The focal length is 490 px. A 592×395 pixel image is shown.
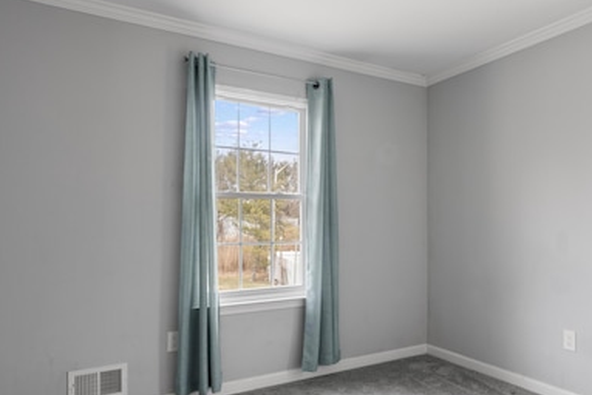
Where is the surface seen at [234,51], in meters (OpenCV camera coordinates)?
(-0.42, -1.03, 3.65)

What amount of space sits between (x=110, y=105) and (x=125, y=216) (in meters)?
0.69

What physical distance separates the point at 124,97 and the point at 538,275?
119 inches

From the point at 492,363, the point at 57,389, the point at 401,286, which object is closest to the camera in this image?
the point at 57,389

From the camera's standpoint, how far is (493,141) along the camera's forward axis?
3.72 metres

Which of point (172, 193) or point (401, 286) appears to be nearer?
point (172, 193)

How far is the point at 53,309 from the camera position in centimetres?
300

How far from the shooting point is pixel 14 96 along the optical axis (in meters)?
3.00

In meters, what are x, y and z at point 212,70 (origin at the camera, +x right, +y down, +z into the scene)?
(-0.55, -0.85, 3.47)

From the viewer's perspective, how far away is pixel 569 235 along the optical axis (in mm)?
3088

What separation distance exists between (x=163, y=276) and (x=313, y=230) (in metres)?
1.14

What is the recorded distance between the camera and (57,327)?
9.86 ft

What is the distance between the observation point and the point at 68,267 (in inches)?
120

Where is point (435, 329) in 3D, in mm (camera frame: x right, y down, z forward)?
(1273, 1207, 4267)

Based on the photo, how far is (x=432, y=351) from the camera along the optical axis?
4267 millimetres

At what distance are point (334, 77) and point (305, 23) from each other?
0.72 m

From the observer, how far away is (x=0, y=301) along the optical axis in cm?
289

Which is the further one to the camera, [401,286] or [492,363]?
[401,286]

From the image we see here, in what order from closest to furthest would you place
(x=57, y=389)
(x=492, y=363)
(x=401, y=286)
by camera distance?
1. (x=57, y=389)
2. (x=492, y=363)
3. (x=401, y=286)

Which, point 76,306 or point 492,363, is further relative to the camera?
point 492,363

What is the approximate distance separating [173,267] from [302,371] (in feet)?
4.25

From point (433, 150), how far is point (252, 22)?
1954 millimetres

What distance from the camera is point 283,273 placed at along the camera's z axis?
386 centimetres
